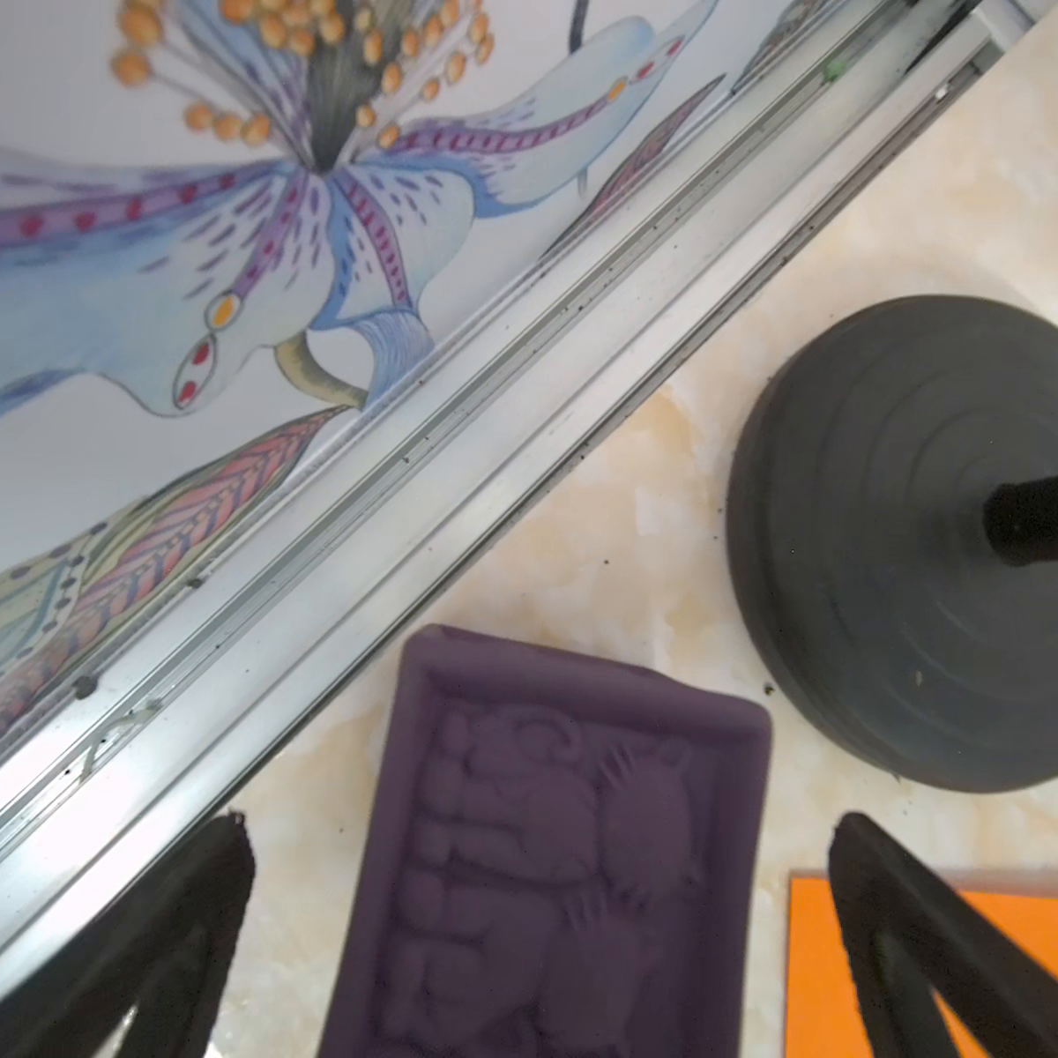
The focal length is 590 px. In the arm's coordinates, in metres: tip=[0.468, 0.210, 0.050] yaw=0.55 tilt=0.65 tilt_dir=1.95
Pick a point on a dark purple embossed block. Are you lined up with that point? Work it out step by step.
Dark purple embossed block: at (556, 869)
Spot straight below the gripper: (543, 851)
Offset right in the image ≈ 0.000 m
Offset up in the image ≈ 0.005 m, after correcting for the viewing angle (in raw pixels, the point is below the landing spot)
Image right, in the arm's axes = (cos(yaw), sin(yaw)) = (cos(0.55), sin(0.55)) = (0.853, 0.523)
Image up, in the arm's axes = (-sin(yaw), cos(yaw)) = (-0.523, 0.853)
Move = offset right × image right + offset up × image up = 0.000 × (0.853, 0.523) + 0.005 × (-0.523, 0.853) = (-0.003, 0.004) m
New position = tip + move = (0.468, 0.210) + (-0.003, 0.004) = (0.465, 0.214) m
Distance to move = √((-0.003)² + 0.004²) = 0.005 m
Lined up (within 0.02 m)? 0.005 < 0.02, so yes
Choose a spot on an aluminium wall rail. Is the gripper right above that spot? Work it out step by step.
Aluminium wall rail: at (345, 594)
Spot straight below the gripper: (543, 851)
Offset right in the image ≈ -0.049 m
Offset up in the image ≈ 0.043 m
Image right, in the arm's axes = (cos(yaw), sin(yaw)) = (cos(0.55), sin(0.55)) = (0.853, 0.523)
Image up, in the arm's axes = (-sin(yaw), cos(yaw)) = (-0.523, 0.853)
Move = offset right × image right + offset up × image up = -0.049 × (0.853, 0.523) + 0.043 × (-0.523, 0.853) = (-0.064, 0.011) m
New position = tip + move = (0.468, 0.210) + (-0.064, 0.011) = (0.404, 0.221) m
Distance to move = √((-0.064)² + 0.011²) = 0.065 m
Lined up (within 0.02 m)? 0.065 ≥ 0.02, so no
